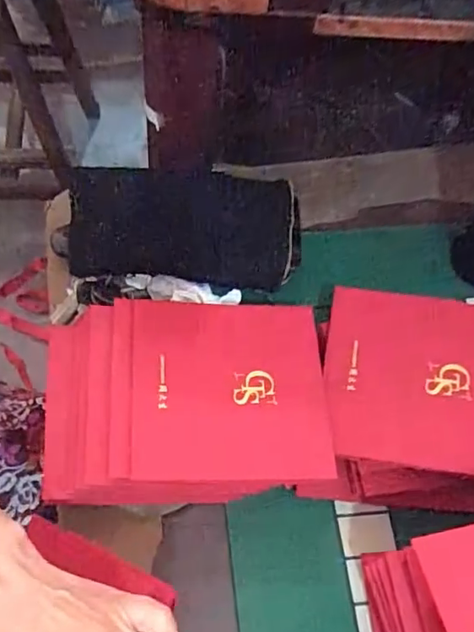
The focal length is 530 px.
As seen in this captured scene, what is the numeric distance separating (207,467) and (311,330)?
136 millimetres

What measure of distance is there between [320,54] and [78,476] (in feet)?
1.210

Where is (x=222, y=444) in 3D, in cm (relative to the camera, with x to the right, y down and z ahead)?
(-1.0, 8.9, 35.5)

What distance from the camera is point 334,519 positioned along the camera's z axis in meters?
0.388

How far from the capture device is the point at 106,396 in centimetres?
36.9

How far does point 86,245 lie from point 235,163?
0.185 m

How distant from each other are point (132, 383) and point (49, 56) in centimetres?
97.4

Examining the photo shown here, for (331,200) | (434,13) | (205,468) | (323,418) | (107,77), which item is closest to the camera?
(205,468)

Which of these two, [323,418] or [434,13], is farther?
[434,13]

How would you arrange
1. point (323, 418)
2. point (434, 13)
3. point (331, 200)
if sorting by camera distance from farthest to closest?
point (331, 200) → point (434, 13) → point (323, 418)

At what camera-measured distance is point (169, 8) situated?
1.383 ft

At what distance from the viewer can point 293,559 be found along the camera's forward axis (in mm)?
370

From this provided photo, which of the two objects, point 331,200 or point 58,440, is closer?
point 58,440

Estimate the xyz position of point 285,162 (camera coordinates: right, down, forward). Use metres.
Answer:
(0.045, -0.148, 0.572)

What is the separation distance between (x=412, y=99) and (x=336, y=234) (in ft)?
0.402

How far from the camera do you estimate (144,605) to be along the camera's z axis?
0.264 metres

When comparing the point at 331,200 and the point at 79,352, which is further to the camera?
the point at 331,200

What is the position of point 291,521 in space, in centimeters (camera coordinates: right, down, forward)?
(4.0, 15.3, 38.0)

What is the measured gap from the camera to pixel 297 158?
570 millimetres

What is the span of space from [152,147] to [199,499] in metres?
0.364

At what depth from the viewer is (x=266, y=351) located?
399 millimetres

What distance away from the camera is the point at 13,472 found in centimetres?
46.4

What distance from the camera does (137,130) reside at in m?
1.323
